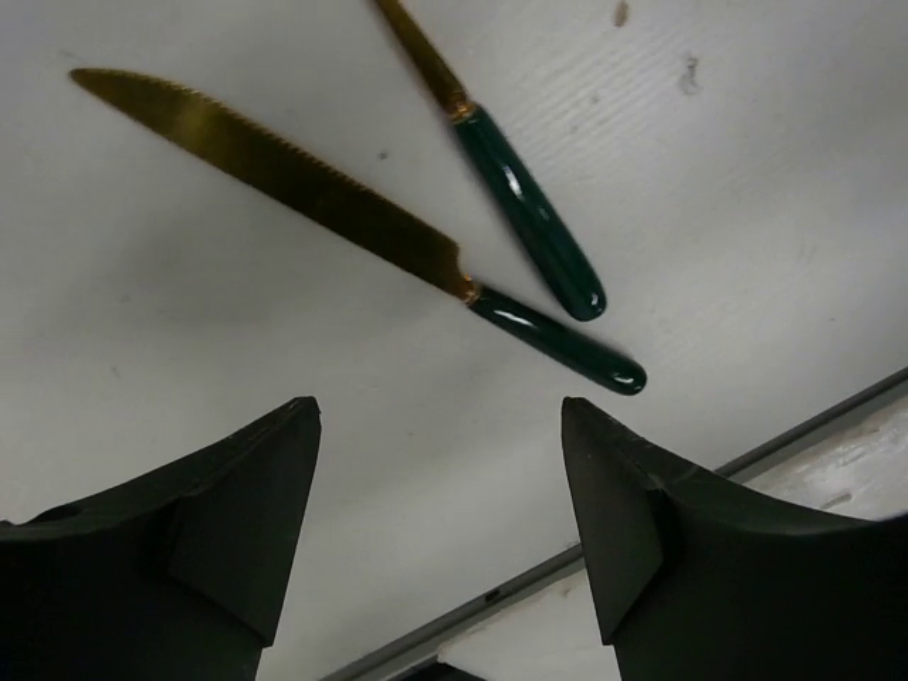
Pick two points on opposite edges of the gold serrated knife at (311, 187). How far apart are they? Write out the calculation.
Physical span ≈ 19.0 cm
Opposite edges: (102, 69), (645, 377)
Apparent span = √((645 − 102)² + (377 − 69)²) = 624 px
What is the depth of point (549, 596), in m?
0.310
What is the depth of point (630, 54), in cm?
14.6
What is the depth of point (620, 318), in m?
0.201
